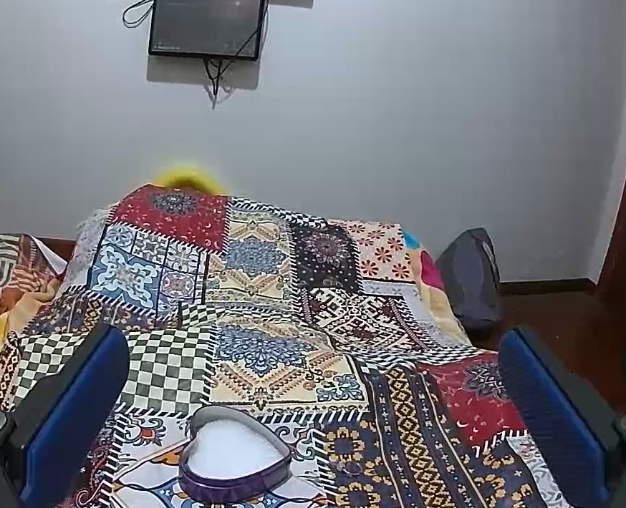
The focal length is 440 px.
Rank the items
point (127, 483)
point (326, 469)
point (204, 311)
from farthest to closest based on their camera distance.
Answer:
point (204, 311) > point (326, 469) > point (127, 483)

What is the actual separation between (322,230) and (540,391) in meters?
0.920

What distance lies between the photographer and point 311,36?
1452 mm

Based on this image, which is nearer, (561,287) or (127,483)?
(127,483)

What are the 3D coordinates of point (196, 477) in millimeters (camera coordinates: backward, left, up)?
(-318, 94, -185)

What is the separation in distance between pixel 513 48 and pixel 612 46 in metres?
0.659

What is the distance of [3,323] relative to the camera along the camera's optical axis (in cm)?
60.7

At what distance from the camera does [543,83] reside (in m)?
1.650

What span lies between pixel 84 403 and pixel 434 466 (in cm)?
40.0

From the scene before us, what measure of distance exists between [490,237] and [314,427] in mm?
1715

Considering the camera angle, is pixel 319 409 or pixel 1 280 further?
pixel 1 280

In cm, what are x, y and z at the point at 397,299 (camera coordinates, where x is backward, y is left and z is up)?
(-89.2, -17.3, -9.5)

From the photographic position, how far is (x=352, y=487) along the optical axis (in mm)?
369

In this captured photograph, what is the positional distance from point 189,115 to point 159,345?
121.5cm

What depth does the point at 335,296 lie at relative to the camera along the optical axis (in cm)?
84.4

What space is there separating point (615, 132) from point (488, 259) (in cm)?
104.7

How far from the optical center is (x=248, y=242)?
90.6 centimetres

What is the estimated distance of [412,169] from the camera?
1.719 m

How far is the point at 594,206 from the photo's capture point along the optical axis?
6.411 feet

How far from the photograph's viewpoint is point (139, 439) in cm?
37.3

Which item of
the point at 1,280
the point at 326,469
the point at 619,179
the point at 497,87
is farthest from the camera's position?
the point at 619,179

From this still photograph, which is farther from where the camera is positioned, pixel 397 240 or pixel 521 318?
pixel 521 318

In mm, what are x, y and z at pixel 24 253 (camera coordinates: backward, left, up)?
(-966, 745, -20)
